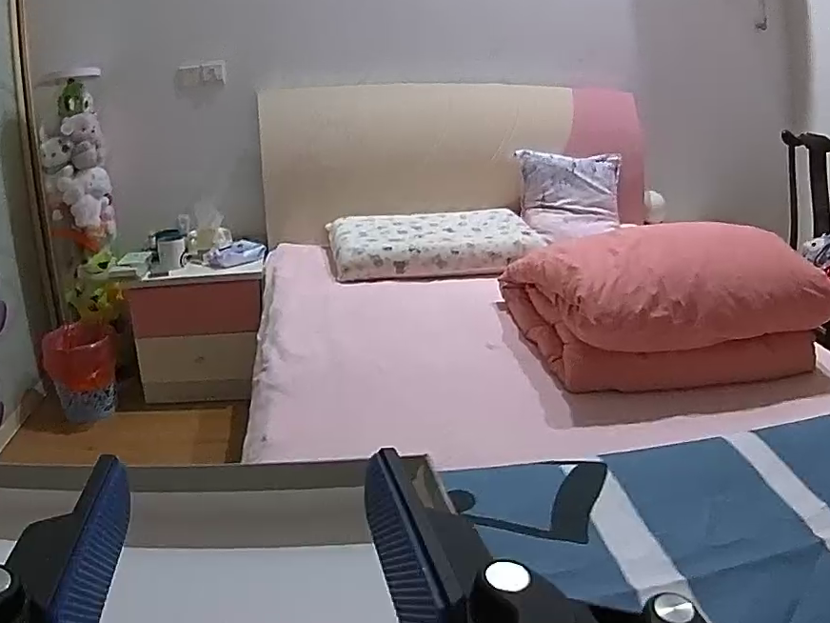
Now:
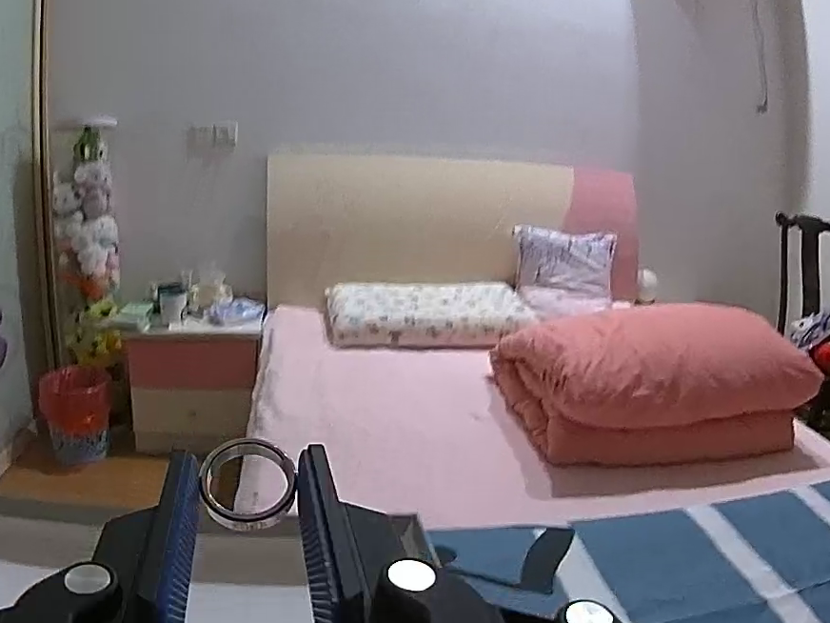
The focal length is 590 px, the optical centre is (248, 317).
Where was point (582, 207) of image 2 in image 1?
[584, 128]
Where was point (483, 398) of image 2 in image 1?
[495, 327]
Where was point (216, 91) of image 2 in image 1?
[200, 32]
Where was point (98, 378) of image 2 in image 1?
[101, 332]
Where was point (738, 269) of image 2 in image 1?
[746, 188]
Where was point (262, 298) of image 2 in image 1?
[262, 238]
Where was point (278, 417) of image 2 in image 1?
[284, 358]
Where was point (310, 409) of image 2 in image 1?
[318, 347]
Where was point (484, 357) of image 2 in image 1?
[493, 284]
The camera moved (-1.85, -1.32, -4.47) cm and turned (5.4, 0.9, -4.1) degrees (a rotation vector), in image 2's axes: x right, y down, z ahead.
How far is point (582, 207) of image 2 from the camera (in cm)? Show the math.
In image 1: (584, 128)
Lens distortion: too large to triangulate
Depth by eye ≈ 194.1 cm
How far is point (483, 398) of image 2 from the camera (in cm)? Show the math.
In image 1: (495, 327)
Lens distortion: too large to triangulate
Depth by eye ≈ 131.8 cm
